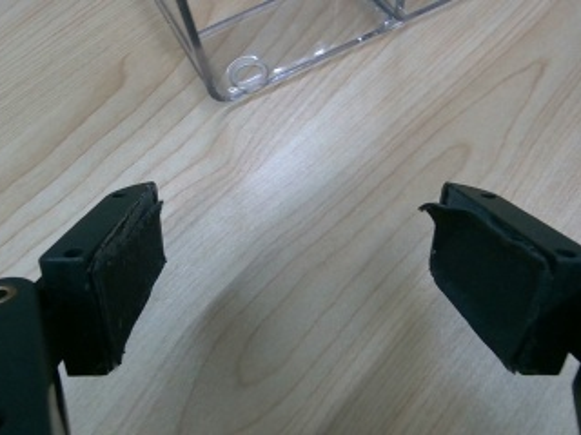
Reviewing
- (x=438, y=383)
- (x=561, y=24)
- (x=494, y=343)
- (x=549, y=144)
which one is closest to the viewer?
(x=494, y=343)

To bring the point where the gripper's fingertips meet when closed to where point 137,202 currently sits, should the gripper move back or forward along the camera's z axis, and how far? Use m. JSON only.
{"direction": "back", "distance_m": 0.019}

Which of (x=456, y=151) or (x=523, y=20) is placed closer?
(x=456, y=151)

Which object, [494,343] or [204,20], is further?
[204,20]

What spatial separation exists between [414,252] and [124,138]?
0.365 feet

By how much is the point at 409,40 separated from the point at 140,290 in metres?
0.14

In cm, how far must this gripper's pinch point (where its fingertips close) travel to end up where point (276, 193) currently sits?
2.5

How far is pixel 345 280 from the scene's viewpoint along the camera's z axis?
0.12m

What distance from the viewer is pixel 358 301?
115 mm

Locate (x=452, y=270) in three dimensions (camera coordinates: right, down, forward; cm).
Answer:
(3.8, 1.3, 9.4)

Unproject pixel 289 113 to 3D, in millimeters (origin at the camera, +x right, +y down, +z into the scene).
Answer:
(-1, -39, 146)

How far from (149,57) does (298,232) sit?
0.341ft

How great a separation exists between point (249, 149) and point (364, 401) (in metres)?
0.09

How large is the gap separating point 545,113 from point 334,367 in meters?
0.11

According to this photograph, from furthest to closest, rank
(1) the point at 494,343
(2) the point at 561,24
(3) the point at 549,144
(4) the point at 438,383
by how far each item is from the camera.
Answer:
(2) the point at 561,24 → (3) the point at 549,144 → (4) the point at 438,383 → (1) the point at 494,343

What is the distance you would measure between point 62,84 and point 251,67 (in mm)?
81

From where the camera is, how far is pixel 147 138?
146 mm

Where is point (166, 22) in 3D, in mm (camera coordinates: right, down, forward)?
(-56, -88, 173)

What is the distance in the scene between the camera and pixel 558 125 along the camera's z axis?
0.14 m

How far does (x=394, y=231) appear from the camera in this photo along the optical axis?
4.88 inches

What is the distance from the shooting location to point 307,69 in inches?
6.09

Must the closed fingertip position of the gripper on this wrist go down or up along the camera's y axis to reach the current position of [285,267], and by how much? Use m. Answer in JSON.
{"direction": "down", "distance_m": 0.020}

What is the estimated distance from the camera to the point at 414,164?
0.438ft

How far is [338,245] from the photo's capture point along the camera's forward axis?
0.12m

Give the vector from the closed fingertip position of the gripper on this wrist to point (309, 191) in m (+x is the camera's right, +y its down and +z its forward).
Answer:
(0.007, -0.004, 0.024)

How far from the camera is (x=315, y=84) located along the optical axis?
0.15 metres

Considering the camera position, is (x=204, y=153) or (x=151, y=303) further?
(x=204, y=153)
